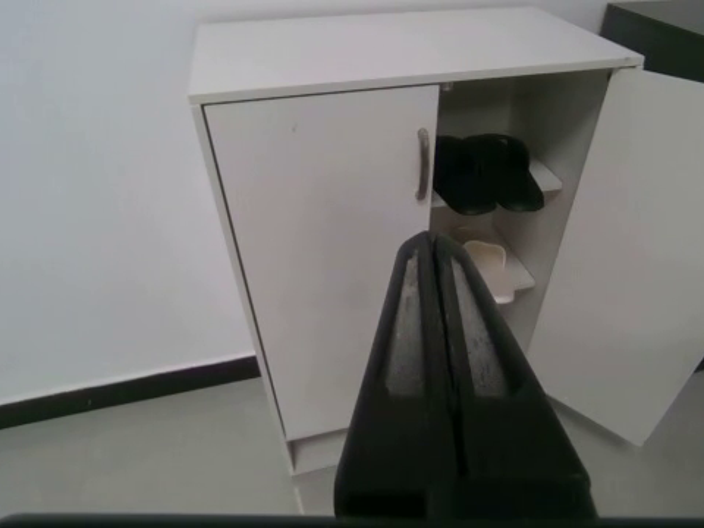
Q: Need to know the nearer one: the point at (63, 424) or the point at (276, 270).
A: The point at (276, 270)
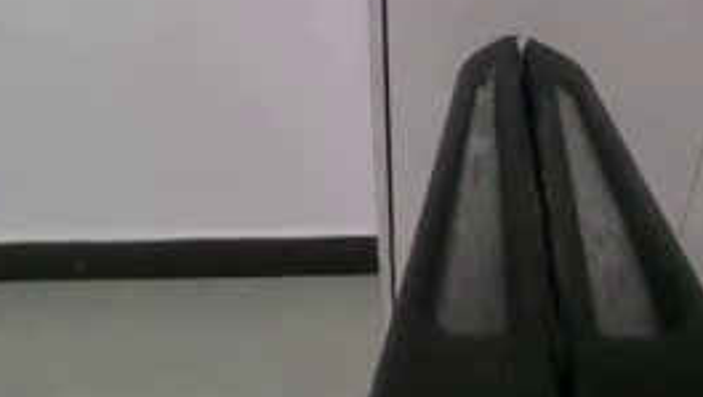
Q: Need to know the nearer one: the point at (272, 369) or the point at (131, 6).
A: The point at (131, 6)
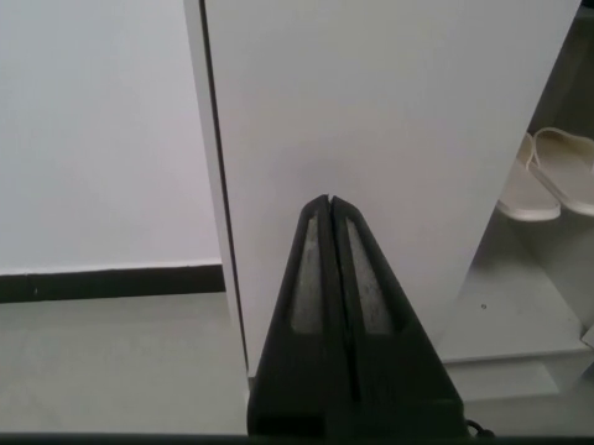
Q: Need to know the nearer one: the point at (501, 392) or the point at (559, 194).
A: The point at (559, 194)
